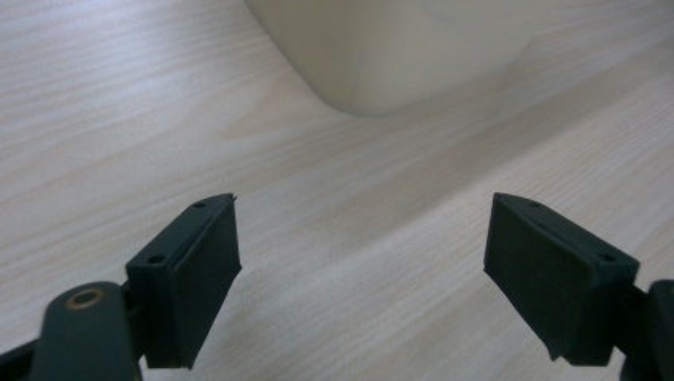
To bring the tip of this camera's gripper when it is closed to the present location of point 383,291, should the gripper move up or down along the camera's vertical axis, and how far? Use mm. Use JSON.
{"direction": "down", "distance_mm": 30}

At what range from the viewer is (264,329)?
117 mm

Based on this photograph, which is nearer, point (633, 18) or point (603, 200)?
point (603, 200)

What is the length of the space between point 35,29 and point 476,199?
23.3 centimetres

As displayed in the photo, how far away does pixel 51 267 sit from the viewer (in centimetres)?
11.9

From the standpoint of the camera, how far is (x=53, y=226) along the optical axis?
12.6 centimetres

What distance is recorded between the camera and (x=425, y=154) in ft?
0.540

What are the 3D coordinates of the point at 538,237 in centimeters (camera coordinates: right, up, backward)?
(4.5, -1.0, -7.6)

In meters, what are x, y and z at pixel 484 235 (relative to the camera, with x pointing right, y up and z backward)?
(0.062, -0.019, -0.147)

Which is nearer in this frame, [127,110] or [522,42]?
[127,110]

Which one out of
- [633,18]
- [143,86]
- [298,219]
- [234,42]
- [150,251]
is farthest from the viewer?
[633,18]

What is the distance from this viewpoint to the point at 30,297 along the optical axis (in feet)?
0.372

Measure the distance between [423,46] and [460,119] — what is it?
51mm

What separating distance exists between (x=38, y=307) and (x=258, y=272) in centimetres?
7.1

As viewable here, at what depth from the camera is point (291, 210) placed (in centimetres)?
14.1

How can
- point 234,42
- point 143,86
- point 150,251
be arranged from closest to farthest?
point 150,251 < point 143,86 < point 234,42

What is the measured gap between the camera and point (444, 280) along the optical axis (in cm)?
13.4

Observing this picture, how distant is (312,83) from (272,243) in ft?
0.282

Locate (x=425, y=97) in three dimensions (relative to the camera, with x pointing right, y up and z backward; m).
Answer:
(0.045, 0.048, -0.178)

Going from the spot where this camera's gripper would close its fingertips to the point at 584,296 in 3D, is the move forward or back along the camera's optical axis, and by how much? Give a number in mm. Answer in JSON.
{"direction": "back", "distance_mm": 48}

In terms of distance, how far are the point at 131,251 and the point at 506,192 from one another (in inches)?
6.26

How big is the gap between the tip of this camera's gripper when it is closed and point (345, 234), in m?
0.028

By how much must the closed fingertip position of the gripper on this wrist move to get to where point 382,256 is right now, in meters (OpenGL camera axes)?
(0.008, -0.018, -0.023)

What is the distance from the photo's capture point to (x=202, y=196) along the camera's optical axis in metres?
0.140

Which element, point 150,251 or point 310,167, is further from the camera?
point 310,167

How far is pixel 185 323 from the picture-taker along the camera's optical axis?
0.068 m

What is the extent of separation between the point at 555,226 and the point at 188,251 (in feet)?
0.261
